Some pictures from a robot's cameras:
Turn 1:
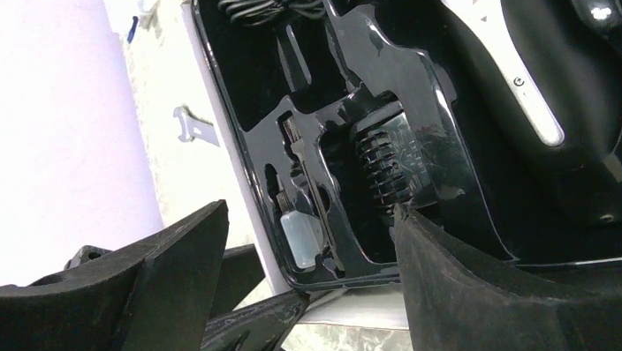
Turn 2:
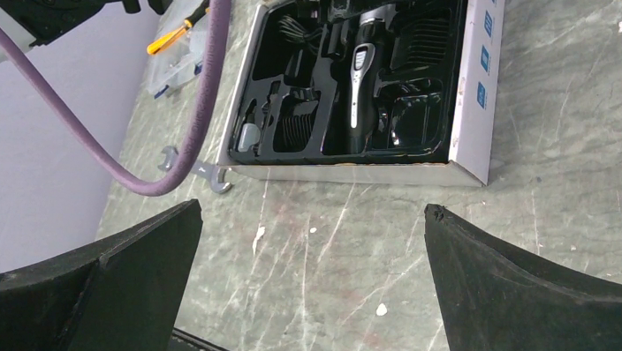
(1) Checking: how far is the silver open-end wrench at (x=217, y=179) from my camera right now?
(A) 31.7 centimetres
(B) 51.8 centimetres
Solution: B
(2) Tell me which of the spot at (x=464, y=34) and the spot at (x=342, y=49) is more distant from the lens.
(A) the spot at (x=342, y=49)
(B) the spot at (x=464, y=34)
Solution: A
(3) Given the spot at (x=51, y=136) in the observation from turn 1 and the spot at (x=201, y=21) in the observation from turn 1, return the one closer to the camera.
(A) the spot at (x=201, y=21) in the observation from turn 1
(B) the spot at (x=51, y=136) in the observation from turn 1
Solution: A
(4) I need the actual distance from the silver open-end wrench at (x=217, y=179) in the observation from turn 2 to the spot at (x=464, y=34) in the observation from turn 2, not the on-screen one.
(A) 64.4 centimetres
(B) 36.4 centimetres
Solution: B
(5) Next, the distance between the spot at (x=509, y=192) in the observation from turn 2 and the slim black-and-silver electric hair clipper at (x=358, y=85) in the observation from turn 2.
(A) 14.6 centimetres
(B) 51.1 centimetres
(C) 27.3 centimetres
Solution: A
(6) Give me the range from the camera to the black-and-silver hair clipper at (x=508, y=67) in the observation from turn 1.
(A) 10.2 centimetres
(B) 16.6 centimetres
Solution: A
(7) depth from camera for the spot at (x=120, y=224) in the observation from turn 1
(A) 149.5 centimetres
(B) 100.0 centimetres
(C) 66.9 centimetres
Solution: C
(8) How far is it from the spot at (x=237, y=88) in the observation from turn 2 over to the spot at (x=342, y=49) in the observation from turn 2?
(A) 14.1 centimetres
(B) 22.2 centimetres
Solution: A
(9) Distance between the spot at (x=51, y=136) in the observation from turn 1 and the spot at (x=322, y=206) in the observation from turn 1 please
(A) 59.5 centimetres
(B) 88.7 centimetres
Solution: A
